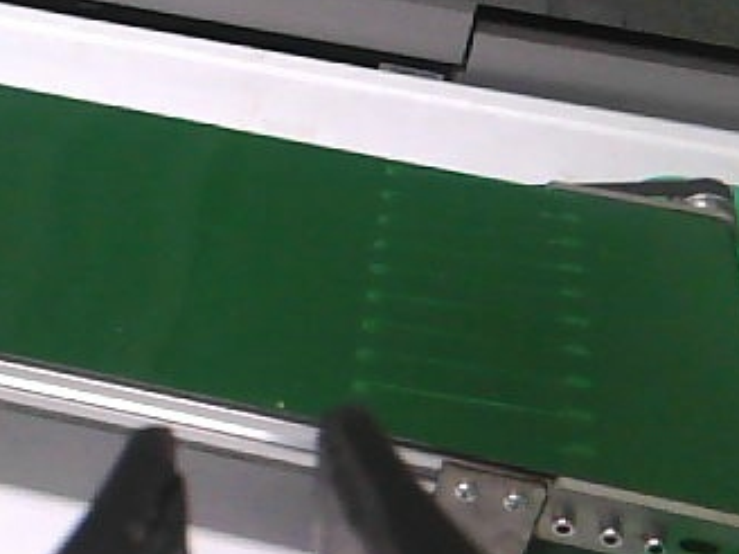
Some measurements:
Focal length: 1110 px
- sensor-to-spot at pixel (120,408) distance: 37.1 centimetres.
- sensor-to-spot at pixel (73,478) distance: 41.5 centimetres.
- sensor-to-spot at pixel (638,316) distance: 42.4 centimetres.
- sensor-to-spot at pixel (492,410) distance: 37.9 centimetres.
